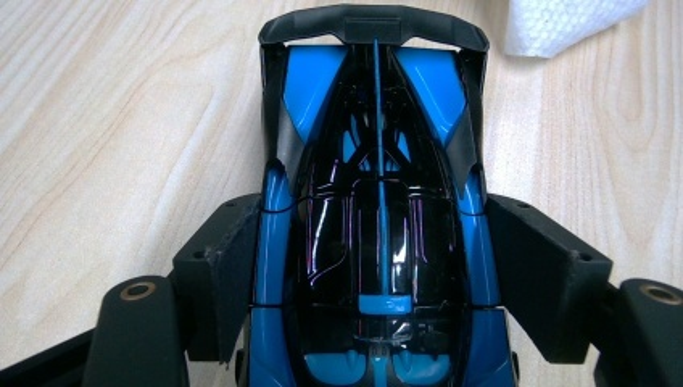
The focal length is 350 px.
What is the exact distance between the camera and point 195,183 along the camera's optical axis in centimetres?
12.1

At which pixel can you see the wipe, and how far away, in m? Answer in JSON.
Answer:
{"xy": [564, 24], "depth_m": 0.135}

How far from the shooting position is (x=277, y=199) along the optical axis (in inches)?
3.28

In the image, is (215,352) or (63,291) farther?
(63,291)

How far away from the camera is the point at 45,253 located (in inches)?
4.39

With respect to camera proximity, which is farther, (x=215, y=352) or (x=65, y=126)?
(x=65, y=126)

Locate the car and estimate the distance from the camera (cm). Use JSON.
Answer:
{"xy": [377, 218], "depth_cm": 7.6}

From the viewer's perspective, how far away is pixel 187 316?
0.063m

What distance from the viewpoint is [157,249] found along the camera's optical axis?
0.370 feet

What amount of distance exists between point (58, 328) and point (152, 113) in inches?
3.01

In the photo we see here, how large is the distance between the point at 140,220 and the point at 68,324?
3.6cm

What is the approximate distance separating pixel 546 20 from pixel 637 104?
4.9 centimetres

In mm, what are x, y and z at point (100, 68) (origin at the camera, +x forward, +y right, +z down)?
(138, -96, -50)

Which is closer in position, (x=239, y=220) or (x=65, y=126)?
(x=239, y=220)

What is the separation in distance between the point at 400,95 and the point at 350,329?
57mm

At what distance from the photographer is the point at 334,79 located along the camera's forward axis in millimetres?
90

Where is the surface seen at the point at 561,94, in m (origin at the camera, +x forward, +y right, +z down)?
(0.138, 0.087, -0.039)

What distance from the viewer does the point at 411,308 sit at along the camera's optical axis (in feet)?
0.236

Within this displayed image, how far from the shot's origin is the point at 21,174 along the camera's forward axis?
121mm
